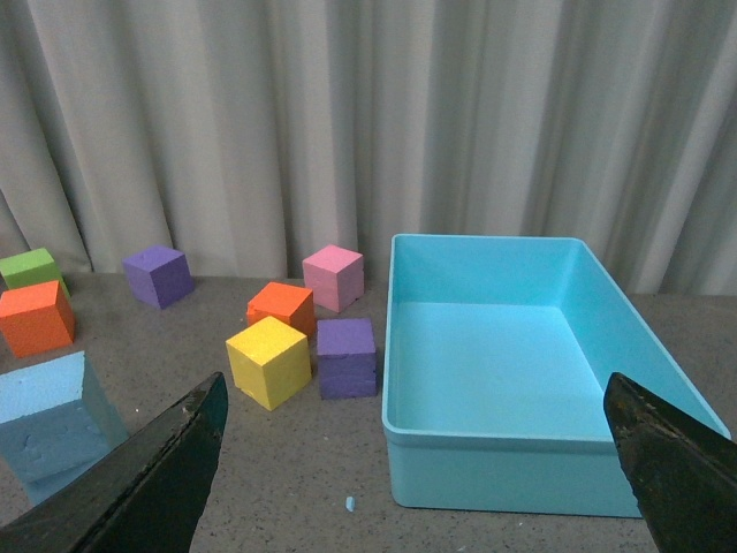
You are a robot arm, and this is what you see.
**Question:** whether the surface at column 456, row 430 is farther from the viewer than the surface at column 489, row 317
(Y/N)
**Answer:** N

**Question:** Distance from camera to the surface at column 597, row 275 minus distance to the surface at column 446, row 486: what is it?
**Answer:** 17.2 cm

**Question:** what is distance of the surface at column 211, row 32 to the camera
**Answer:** 53.5 cm

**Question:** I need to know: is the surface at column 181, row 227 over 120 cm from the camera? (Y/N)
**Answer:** N

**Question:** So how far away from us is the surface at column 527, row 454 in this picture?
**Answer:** 31.4 cm

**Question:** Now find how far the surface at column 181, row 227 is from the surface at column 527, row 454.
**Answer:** 58.0 cm

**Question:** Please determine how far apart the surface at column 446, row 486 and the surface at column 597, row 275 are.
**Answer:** 31.0 cm

